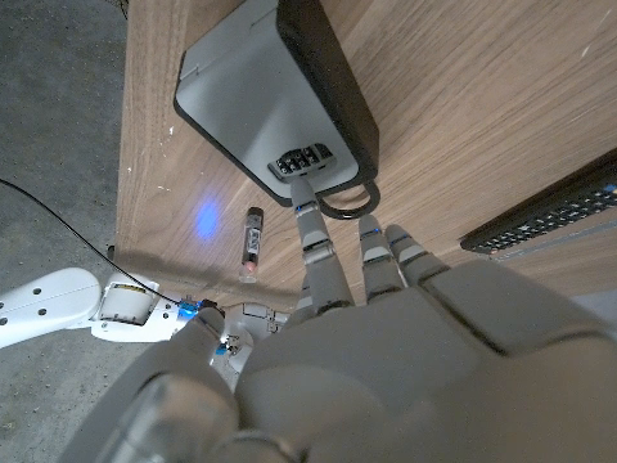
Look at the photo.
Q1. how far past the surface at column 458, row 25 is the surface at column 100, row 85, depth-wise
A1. 26.4 inches.

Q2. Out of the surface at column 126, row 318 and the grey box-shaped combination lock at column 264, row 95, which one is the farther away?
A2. The surface at column 126, row 318.

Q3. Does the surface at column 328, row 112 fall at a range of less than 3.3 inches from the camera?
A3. No.

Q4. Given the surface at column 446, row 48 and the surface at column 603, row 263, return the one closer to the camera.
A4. The surface at column 446, row 48.

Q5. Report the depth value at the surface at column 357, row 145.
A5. 7.2 inches.

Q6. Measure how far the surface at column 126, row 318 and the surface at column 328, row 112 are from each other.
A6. 15.3 inches.

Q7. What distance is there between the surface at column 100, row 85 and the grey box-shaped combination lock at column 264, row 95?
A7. 37.9 inches.

